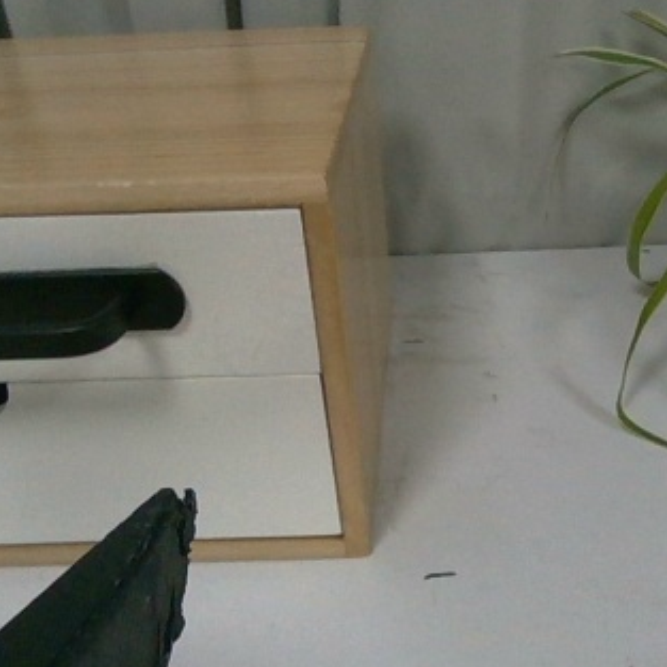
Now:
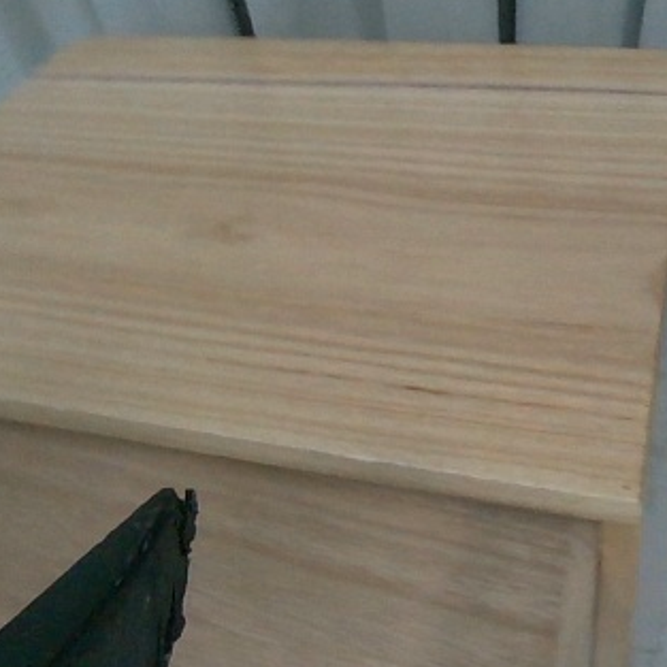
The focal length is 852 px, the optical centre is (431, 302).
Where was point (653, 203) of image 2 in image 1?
[340, 78]
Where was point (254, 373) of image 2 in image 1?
[35, 161]
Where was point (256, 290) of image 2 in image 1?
[33, 131]
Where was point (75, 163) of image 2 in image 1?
out of view
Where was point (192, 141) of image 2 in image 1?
out of view
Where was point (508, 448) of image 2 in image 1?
[230, 169]
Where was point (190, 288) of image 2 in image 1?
out of view
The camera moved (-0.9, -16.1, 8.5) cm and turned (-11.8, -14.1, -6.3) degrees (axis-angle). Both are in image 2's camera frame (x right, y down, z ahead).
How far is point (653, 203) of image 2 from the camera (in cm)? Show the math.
Match in image 1: (340, 78)
Lens distortion: small
Corrected for the turn = (340, 78) rotated by (11.8, 14.1, 6.3) degrees = (590, -124)
Shift in y = -124 - 203 = -327 px
Pixels from centre = -124 - 302 = -426 px
Depth = (focal length · move down - pixels from centre · move ahead) / shift = (852 · (-16.1) - (-426) · 8.5) / (-327) = (-13717.2 - (-3621)) / (-327) = -10096.2 / (-327) = 30.9 cm
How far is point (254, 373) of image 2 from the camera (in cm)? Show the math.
Match in image 1: (35, 161)
Lens distortion: small
Corrected for the turn = (35, 161) rotated by (11.8, 14.1, 6.3) degrees = (279, -42)
Shift in y = -42 - 373 = -415 px
Pixels from centre = -42 - 302 = -344 px
Depth = (focal length · move down - pixels from centre · move ahead) / shift = (852 · (-16.1) - (-344) · 8.5) / (-415) = (-13717.2 - (-2924)) / (-415) = -10793.2 / (-415) = 26.0 cm
